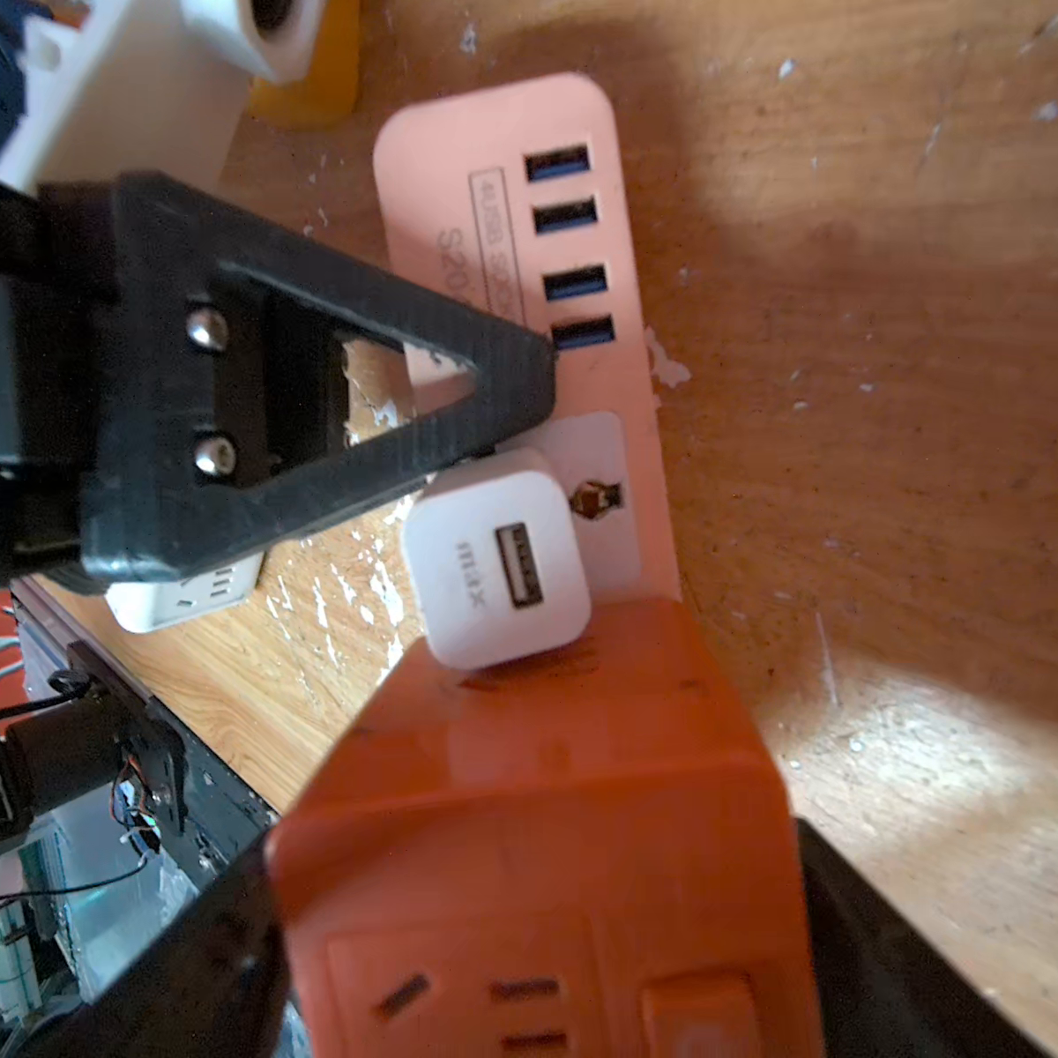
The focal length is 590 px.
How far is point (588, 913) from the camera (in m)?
0.068
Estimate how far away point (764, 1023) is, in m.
0.068
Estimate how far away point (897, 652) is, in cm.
12.2
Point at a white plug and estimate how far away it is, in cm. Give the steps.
Position in the image: (495, 557)
Edge pixels: (414, 582), (576, 537)
Size in the image = √((576 − 414)² + (582 − 537)²) = 168 px
Actual size ≈ 2.7 cm
Distance from the camera = focal length × actual size ÷ size in the image = 590 × 2.7 ÷ 168 = 9.5 cm
